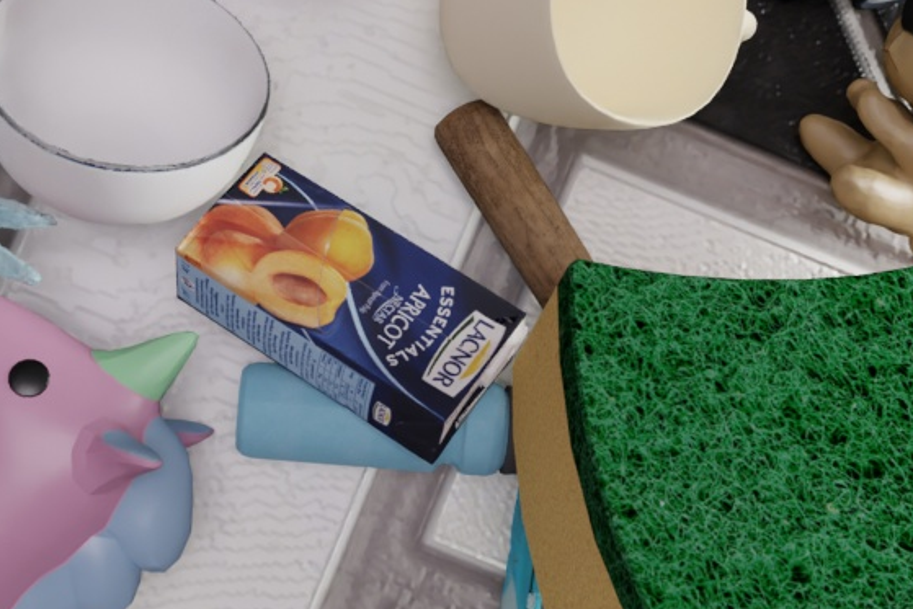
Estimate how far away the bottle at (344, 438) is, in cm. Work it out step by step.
Edge pixels: (236, 410), (510, 435)
Real size ~ 11.3 cm
Apparent size = sqrt((510 - 236)**2 + (435 - 410)**2) = 275 px
Focal length ~ 1500 px
Distance = focal length * real size / apparent size = 1500 * 11.3 / 275 = 61.6 cm
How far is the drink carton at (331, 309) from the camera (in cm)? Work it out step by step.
Edge pixels: (219, 198), (502, 387)
Real size ~ 13.5 cm
Apparent size = sqrt((502 - 219)**2 + (387 - 198)**2) = 340 px
Distance = focal length * real size / apparent size = 1500 * 13.5 / 340 = 59.6 cm
